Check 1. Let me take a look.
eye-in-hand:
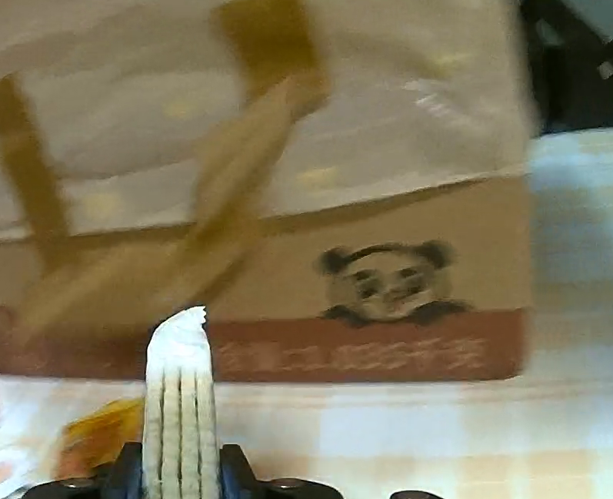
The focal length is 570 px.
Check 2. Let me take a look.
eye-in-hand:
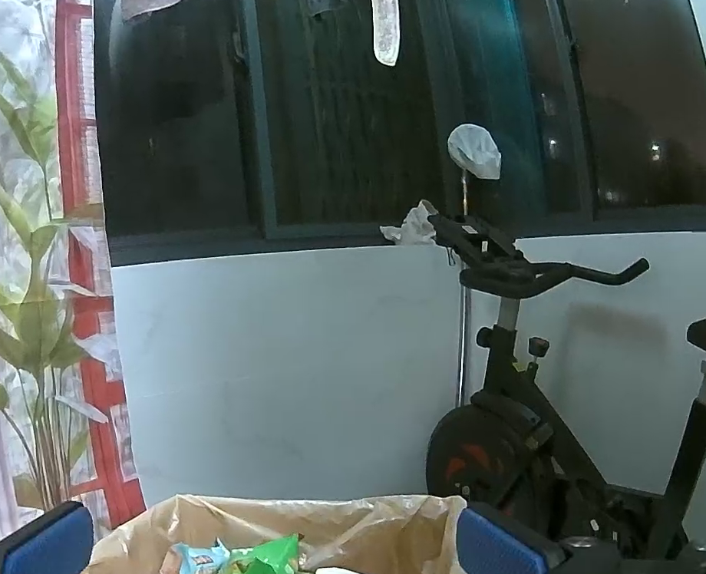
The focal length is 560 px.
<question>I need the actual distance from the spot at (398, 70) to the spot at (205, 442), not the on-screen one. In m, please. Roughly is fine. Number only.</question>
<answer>1.42</answer>
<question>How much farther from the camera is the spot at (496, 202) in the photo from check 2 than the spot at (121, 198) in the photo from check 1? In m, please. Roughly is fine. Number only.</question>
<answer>1.72</answer>
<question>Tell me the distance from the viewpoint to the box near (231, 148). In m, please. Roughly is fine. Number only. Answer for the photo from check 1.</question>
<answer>0.19</answer>
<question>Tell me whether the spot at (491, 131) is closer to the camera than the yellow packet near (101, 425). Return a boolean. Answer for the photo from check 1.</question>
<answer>True</answer>
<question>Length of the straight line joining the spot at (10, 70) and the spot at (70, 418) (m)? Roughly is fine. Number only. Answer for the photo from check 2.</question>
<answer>0.59</answer>
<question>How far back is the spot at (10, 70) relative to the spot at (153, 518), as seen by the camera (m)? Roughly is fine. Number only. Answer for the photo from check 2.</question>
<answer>0.27</answer>
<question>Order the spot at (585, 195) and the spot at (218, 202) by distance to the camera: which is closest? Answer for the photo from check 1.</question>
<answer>spot at (218, 202)</answer>
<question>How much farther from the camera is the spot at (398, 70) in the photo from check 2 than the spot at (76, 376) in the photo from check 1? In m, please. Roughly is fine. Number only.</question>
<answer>1.68</answer>
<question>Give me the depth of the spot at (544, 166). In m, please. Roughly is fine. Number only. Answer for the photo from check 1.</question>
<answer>0.38</answer>
